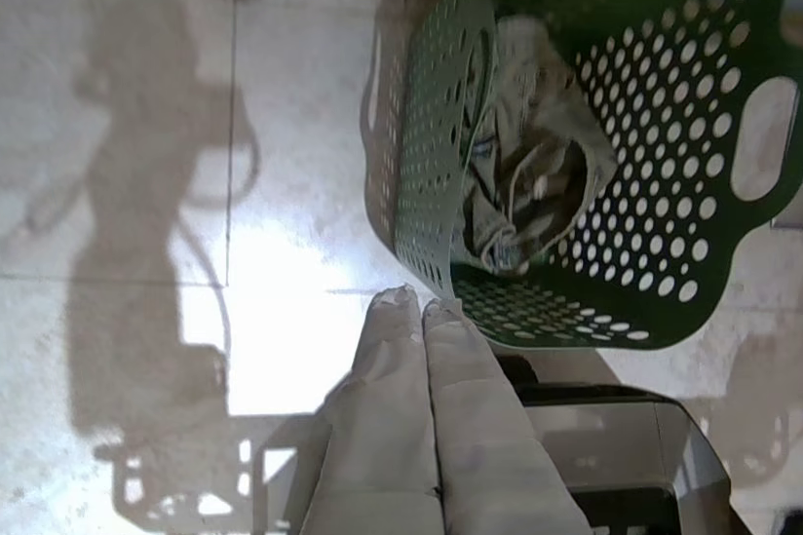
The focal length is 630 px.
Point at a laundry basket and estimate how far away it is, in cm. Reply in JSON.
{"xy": [670, 49], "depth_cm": 65.0}
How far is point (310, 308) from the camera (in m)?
0.831
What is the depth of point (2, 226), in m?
0.740
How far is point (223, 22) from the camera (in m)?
0.744
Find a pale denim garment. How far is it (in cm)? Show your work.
Pixel: (541, 169)
Edge pixels: (517, 273), (564, 63)
Span in pixels = sqrt((564 - 517)^2 + (273 - 63)^2) = 215 px
True span ≈ 25.8 cm
Depth = focal length * true span / span in pixels = 630 * 25.8 / 215 = 75.6 cm
